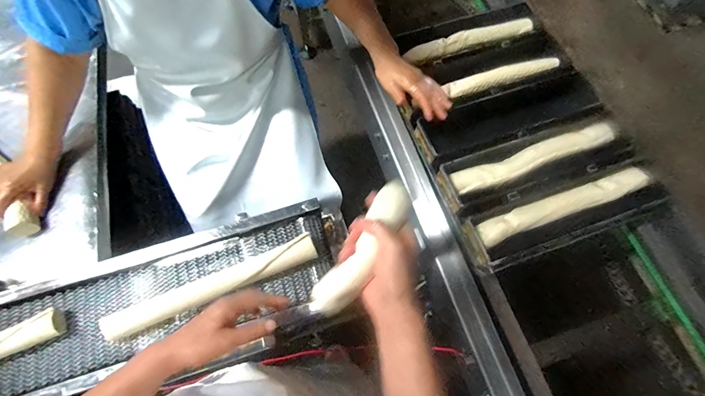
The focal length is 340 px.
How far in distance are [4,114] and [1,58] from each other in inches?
7.61

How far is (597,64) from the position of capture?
1883mm

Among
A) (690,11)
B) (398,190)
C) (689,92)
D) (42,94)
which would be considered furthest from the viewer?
(690,11)

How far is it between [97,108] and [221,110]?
0.30 metres

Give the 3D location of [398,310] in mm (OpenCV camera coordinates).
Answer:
(50, 122, 365)

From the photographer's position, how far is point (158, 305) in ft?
2.04

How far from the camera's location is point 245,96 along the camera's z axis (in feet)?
2.67

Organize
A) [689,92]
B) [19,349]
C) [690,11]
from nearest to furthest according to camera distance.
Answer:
[19,349], [689,92], [690,11]

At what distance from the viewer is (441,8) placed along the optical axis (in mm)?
1082

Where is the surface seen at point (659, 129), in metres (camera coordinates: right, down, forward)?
(1.552, -0.345, 1.699)

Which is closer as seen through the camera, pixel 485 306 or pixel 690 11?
pixel 485 306

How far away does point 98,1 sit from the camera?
578 mm

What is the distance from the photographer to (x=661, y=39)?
1.83m

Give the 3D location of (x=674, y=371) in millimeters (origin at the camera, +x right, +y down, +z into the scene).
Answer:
(662, 357, 691)

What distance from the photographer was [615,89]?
178.8 cm

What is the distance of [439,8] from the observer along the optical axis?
108.1cm

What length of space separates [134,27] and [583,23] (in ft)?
8.11

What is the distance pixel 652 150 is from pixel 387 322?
2052 mm

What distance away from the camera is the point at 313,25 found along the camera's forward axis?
1.69 meters

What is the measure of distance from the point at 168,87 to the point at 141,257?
0.37m

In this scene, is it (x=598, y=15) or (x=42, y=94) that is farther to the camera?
(x=598, y=15)

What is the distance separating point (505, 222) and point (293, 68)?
646 mm
